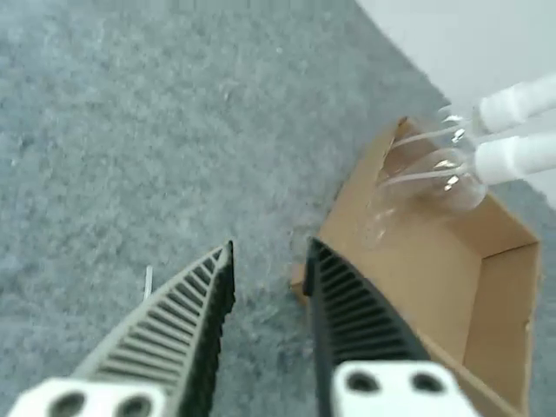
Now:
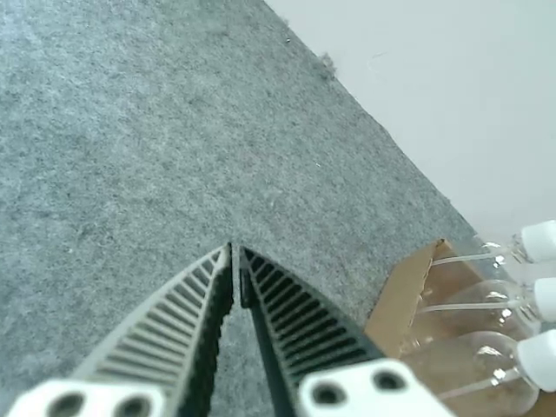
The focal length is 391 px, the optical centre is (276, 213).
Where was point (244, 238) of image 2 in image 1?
[200, 136]
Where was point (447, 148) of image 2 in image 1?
[431, 17]
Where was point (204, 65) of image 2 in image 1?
out of view
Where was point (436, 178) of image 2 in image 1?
[421, 54]
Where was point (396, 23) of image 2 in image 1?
out of view
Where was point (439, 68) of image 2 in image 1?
out of view
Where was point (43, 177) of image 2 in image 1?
out of view
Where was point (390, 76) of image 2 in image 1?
out of view
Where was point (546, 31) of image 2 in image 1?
out of view
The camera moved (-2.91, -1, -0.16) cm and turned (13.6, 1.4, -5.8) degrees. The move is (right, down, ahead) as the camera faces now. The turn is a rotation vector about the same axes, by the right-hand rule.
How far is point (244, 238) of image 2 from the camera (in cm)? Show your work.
Match in image 1: (200, 136)
Lens distortion: small
Without the rotation = (200, 136) rotated by (-13.6, -1.4, 5.8) degrees = (195, 222)
Disparity in x = 195 - 244 = -49 px
Pixels from centre = 195 - 276 = -81 px
Depth = (focal length * move right - pixels from centre * move ahead) / disparity = (391 * (-2.91) - (-81) * (-0.16)) / (-49) = (-1137.81 - 12.96) / (-49) = -1150.77 / (-49) = 23.5 cm
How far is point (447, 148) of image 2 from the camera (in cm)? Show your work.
Match in image 1: (431, 17)
Lens distortion: small
Without the rotation = (431, 17) rotated by (-13.6, -1.4, 5.8) degrees = (421, 138)
Disparity in x = 421 - 447 = -26 px
Pixels from centre = 421 - 276 = 145 px
Depth = (focal length * move right - pixels from centre * move ahead) / disparity = (391 * (-2.91) - 145 * (-0.16)) / (-26) = (-1137.81 - (-23.2)) / (-26) = -1114.61 / (-26) = 42.9 cm
